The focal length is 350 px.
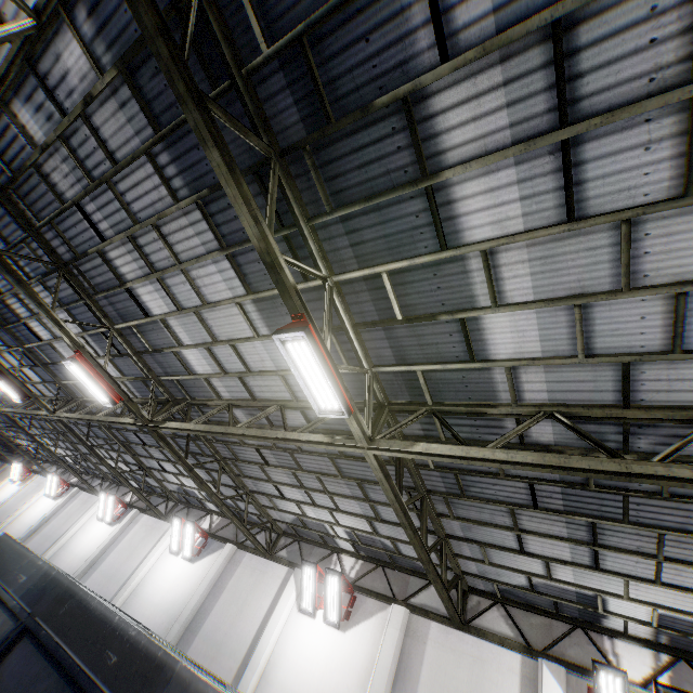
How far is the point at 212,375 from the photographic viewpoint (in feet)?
29.9

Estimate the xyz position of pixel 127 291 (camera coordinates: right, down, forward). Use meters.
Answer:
(-5.32, -1.33, 8.41)

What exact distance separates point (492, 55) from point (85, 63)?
5.87 metres

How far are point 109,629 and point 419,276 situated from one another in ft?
16.3

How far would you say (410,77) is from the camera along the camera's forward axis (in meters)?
3.71

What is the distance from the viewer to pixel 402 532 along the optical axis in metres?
10.2

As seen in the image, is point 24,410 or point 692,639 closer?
point 692,639

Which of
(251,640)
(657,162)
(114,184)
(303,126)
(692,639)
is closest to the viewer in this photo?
(657,162)

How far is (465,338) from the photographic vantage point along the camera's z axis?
5.28 m

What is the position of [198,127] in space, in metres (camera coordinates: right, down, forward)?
(-1.61, -2.40, 3.79)

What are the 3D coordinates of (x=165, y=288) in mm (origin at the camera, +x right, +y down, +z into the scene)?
(-4036, -1289, 7711)

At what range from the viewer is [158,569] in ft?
50.9

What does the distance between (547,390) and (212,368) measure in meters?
7.57

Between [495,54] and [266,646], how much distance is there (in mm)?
15065

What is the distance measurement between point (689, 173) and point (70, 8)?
7.83 metres

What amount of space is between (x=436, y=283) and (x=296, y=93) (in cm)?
302

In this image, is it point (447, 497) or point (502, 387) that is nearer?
point (502, 387)

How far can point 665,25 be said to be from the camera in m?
2.82

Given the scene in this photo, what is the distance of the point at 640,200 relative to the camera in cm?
354

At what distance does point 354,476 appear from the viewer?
30.8ft

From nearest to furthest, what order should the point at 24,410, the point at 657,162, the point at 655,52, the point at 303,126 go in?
the point at 655,52
the point at 657,162
the point at 303,126
the point at 24,410

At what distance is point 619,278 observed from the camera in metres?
4.03

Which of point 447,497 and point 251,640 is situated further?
point 251,640
